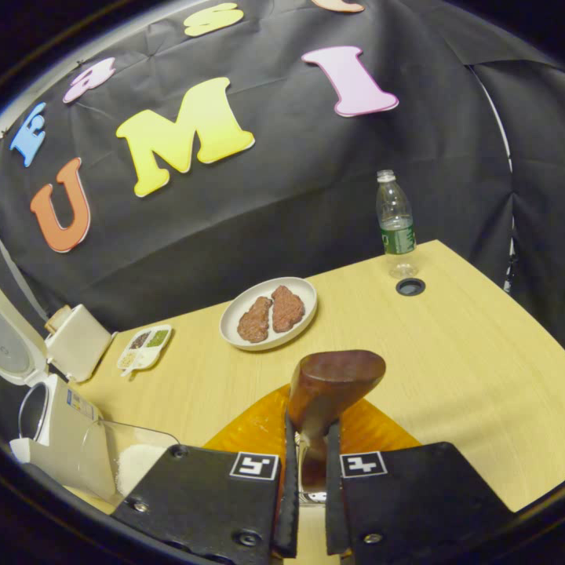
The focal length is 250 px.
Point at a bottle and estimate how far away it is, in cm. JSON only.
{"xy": [391, 201], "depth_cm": 37.9}
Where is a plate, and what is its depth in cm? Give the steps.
Location: (300, 287)
Edge pixels: (221, 335), (316, 294)
Span in the image = √((316 - 221)² + (335 - 294)²) = 103 px
Real span ≈ 20.2 cm
Distance from the camera = focal length · real span / span in the image = 250 · 20.2 / 103 = 49.0 cm
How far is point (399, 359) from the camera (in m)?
0.303
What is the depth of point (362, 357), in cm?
7.6
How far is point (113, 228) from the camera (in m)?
0.558
